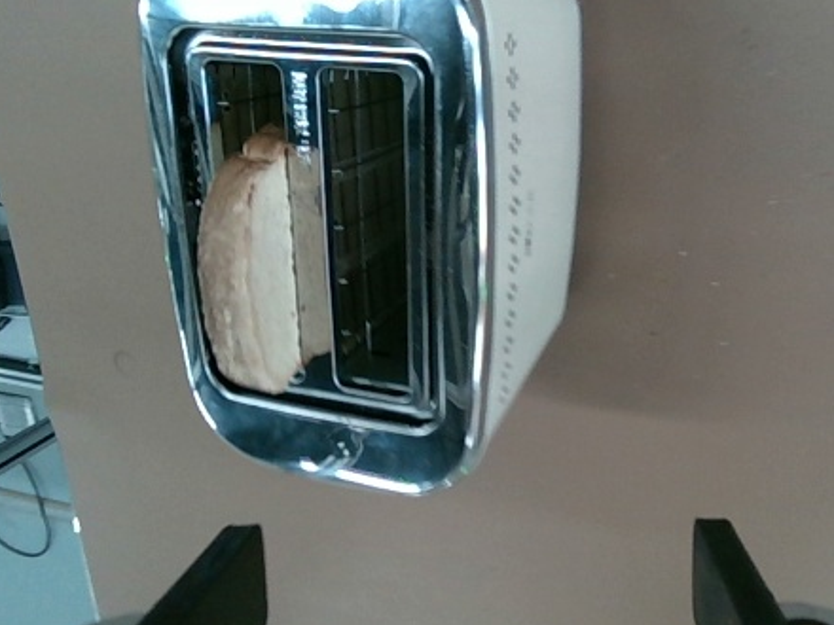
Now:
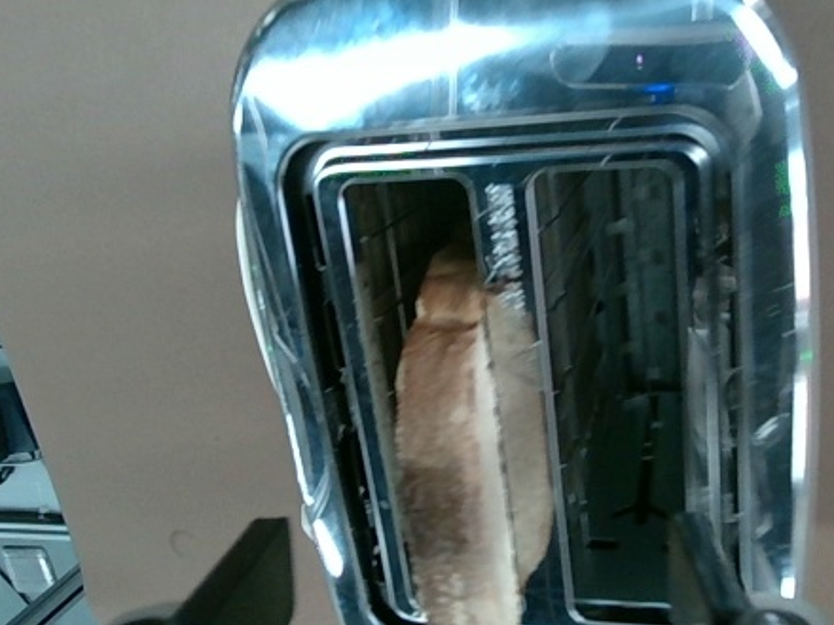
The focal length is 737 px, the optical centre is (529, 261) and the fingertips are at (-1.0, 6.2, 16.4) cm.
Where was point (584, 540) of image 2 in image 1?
[368, 347]
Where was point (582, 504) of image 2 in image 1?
[364, 318]
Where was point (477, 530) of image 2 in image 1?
[243, 283]
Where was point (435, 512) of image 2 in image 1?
[215, 266]
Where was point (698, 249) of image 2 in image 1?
[417, 130]
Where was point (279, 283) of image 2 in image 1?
[161, 122]
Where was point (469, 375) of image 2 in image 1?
[251, 186]
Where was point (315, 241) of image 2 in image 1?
[187, 97]
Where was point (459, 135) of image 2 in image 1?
[275, 36]
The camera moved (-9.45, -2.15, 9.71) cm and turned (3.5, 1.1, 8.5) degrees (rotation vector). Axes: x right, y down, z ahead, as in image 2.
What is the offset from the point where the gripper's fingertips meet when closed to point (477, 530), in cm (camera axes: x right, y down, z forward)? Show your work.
Match in image 1: (243, 283)
Lens distortion: small
With the camera's turn undone = (243, 283) rotated by (-3.5, -1.1, -8.5) degrees = (235, 372)
Parallax in x = 235 - 477 = -242 px
Pixels from centre = 235 - 529 = -294 px
Depth = (focal length * move right - pixels from centre * move ahead) / parallax = (737 * (-9.45) - (-294) * 9.71) / (-242) = (-6964.65 - (-2854.74)) / (-242) = -4109.91 / (-242) = 17.0 cm
Right of the camera = (x - centre x) * depth / focal length = (477 - 529) * 17.0 / 737 = -1.2 cm
Down from the camera = (y - centre y) * depth / focal length = (530 - 261) * 17.0 / 737 = 6.2 cm
Offset = (right, down, depth) - fingertips = (-1.2, 6.2, 17.0) - (-1.0, 6.2, 16.4) = (-0.2, 0.0, 0.6) cm
Would closing now pinch that exact spot? maybe
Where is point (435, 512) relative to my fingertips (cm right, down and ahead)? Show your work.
Match in image 1: (215, 266)
Lens distortion: small
With the camera's turn undone = (215, 266) rotated by (-3.5, -1.1, -8.5) degrees = (204, 359)
Parallax in x = 204 - 435 = -231 px
Pixels from centre = 204 - 529 = -325 px
Depth = (focal length * move right - pixels from centre * move ahead) / parallax = (737 * (-9.45) - (-325) * 9.71) / (-231) = (-6964.65 - (-3155.75)) / (-231) = -3808.9 / (-231) = 16.5 cm
Right of the camera = (x - centre x) * depth / focal length = (435 - 529) * 16.5 / 737 = -2.1 cm
Down from the camera = (y - centre y) * depth / focal length = (512 - 261) * 16.5 / 737 = 5.6 cm
Offset = (right, down, depth) - fingertips = (-2.1, 5.6, 16.5) - (-1.0, 6.2, 16.4) = (-1.1, -0.6, 0.1) cm
Would closing now pinch that exact spot? yes
